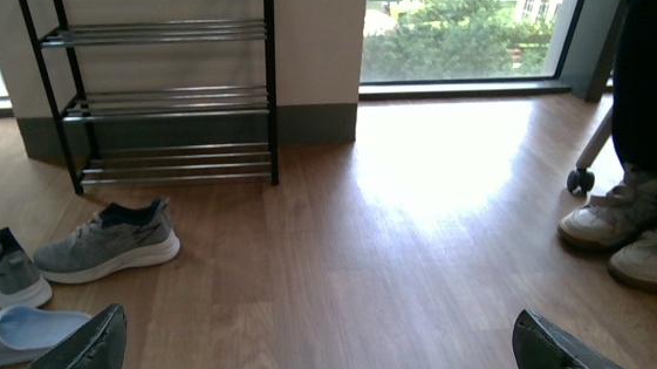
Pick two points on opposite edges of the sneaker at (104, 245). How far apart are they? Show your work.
True size ≈ 11.2 cm
Opposite edges: (97, 214), (111, 272)
Size in pixels = √((111 − 97)² + (272 − 214)²) = 60 px
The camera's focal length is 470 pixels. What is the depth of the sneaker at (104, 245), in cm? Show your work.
Distance from the camera = focal length × true size ÷ size in pixels = 470 × 11.2 ÷ 60 = 87.7 cm
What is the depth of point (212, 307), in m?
0.808
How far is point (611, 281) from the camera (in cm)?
87.1
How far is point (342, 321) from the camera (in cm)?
78.2
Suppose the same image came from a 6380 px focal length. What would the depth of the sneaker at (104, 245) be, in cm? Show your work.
Distance from the camera = focal length × true size ÷ size in pixels = 6380 × 11.2 ÷ 60 = 1190.9 cm
